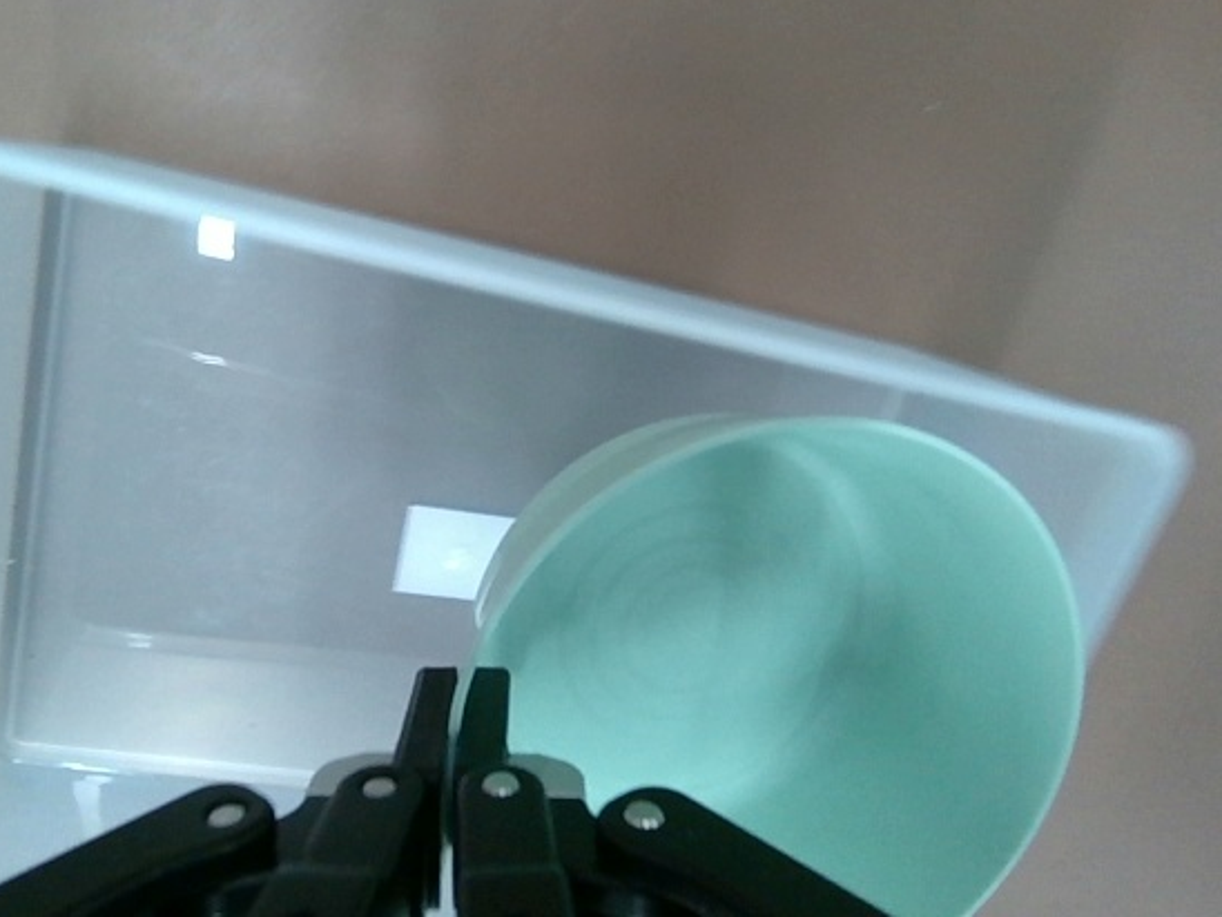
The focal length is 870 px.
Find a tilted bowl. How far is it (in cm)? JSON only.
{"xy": [797, 650], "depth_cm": 19.9}
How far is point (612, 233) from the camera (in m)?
0.284
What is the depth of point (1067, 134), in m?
0.295
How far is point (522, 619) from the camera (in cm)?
17.8
